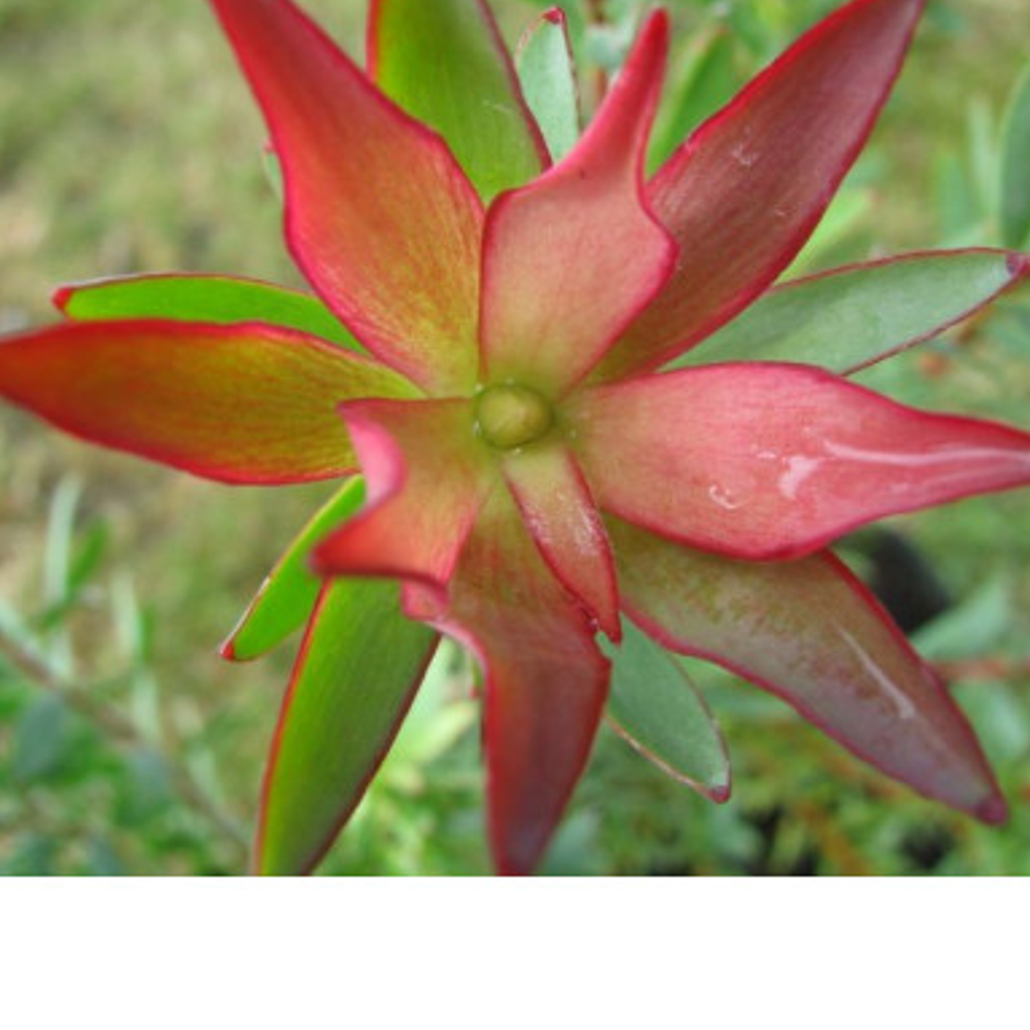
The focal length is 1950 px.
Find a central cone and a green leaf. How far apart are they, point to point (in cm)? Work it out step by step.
Central cone: at (512, 415), depth ≈ 19.5 cm
Green leaf: at (859, 310), depth ≈ 19.7 cm
Gap in the image plane ≈ 3.6 cm
Depth gap = 19.7 − 19.5 = 0.2 cm
Straight-line distance = √(gap in the image plane² + depth gap²) = √(3.6² + 0.2²) = 3.6 cm
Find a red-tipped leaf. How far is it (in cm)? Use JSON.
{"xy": [786, 455], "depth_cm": 18.5}
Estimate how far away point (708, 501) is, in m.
0.190
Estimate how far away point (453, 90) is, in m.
0.196
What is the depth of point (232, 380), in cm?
18.5
